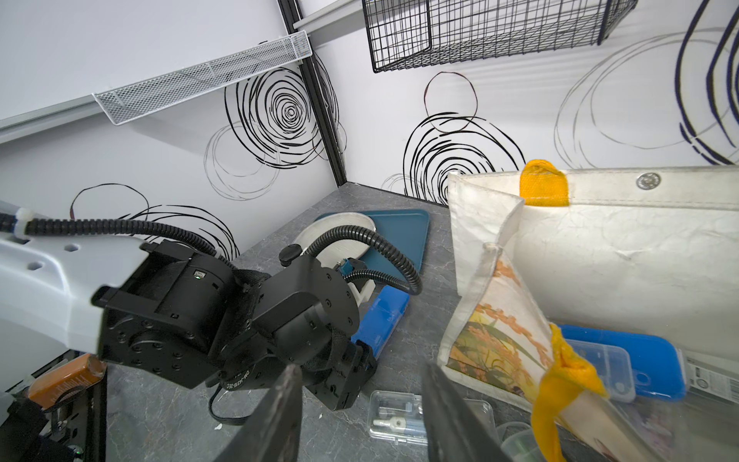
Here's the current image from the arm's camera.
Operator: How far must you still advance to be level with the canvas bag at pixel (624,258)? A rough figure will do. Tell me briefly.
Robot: The canvas bag at pixel (624,258): 13 cm.
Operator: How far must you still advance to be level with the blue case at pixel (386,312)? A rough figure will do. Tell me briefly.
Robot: The blue case at pixel (386,312): 24 cm.
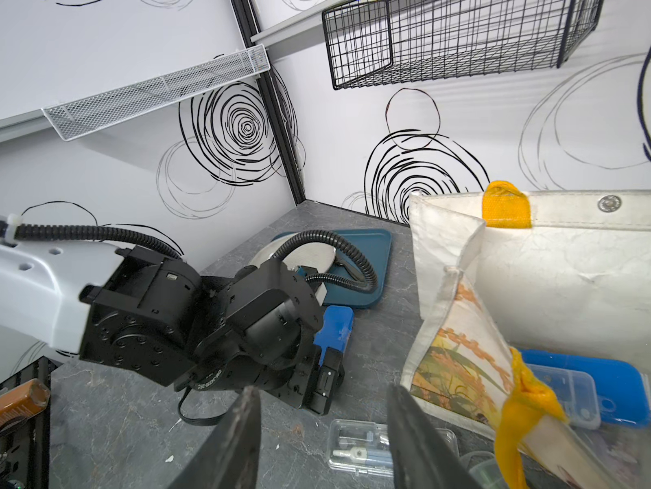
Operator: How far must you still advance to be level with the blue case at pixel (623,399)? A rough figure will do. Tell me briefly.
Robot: The blue case at pixel (623,399): 9 cm.
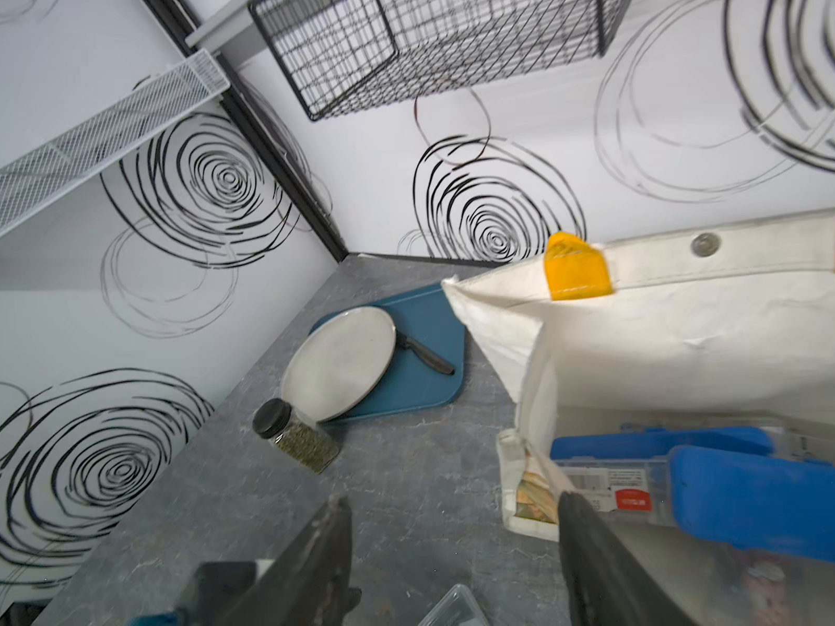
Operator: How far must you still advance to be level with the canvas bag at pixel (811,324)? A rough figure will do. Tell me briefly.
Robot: The canvas bag at pixel (811,324): 11 cm.
